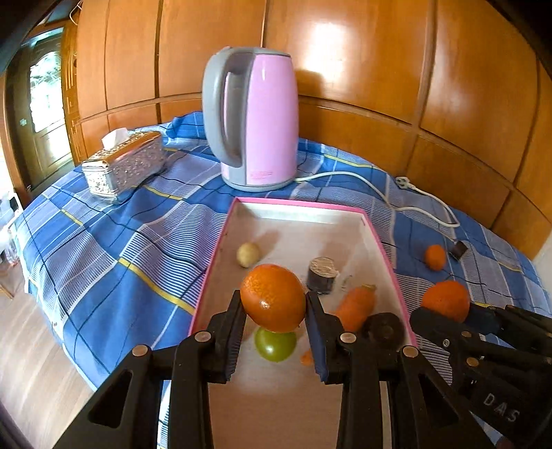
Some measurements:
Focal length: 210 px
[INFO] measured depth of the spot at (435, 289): 111 mm
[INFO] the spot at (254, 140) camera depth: 294 mm
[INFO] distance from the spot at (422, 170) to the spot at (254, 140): 424 mm
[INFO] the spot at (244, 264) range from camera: 223 mm
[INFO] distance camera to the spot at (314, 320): 94 mm
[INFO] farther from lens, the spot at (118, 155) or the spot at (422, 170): the spot at (422, 170)
